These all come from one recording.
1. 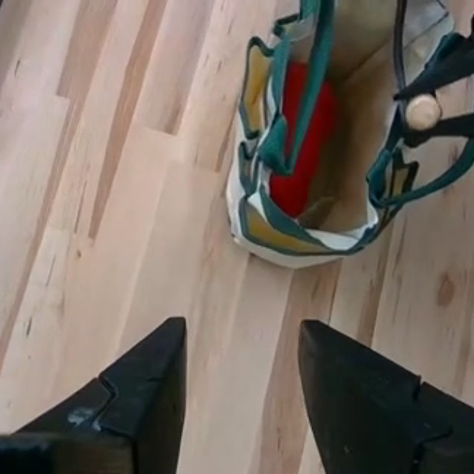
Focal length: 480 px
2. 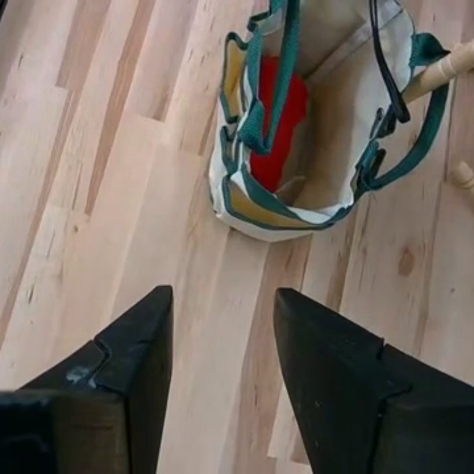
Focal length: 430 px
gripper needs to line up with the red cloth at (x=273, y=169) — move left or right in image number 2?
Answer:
right
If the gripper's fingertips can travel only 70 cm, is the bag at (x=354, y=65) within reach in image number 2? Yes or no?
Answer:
Yes.
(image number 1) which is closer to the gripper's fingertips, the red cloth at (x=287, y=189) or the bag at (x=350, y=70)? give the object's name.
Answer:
red cloth
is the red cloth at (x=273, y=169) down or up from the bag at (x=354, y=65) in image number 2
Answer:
down
